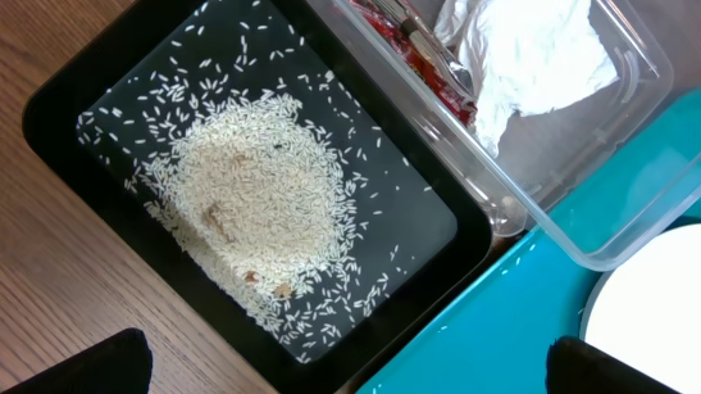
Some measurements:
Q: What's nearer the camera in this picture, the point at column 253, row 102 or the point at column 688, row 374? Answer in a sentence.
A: The nearer one is the point at column 253, row 102.
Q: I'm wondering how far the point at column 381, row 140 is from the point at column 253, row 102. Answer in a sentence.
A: They're about 9.7 centimetres apart.
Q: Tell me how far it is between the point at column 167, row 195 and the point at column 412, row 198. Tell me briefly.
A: Estimated: 18.0 centimetres.
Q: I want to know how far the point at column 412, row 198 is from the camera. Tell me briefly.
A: 31.6 centimetres or so.
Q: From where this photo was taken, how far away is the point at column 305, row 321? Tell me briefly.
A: Close to 31.8 centimetres.
